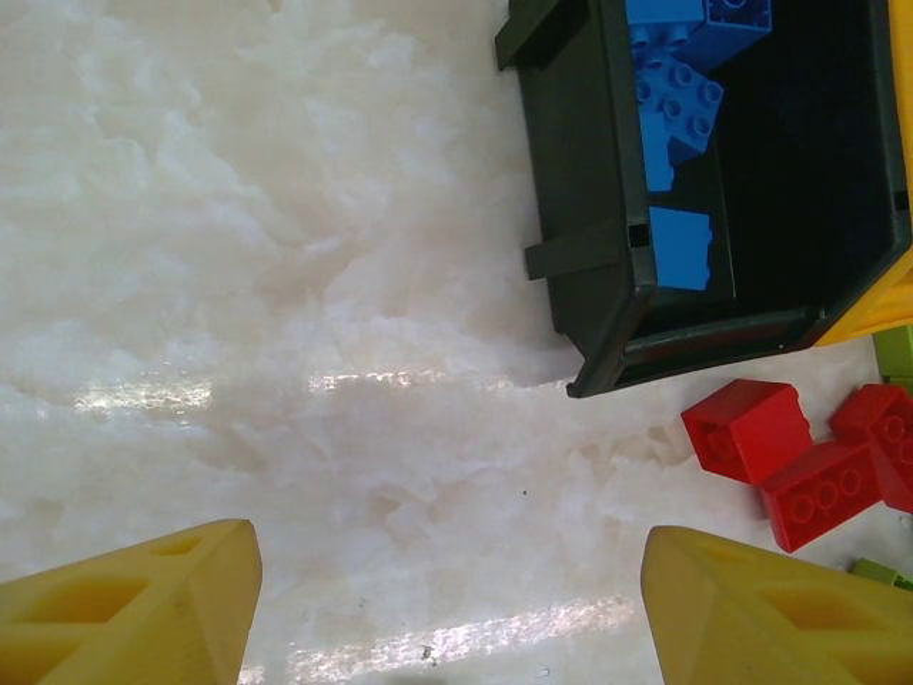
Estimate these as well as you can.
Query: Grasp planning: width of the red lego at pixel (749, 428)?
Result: Approximately 4.9 cm
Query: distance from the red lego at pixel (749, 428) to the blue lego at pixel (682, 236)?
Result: Approximately 9.0 cm
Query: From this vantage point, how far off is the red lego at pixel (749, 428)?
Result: Approximately 24.4 cm
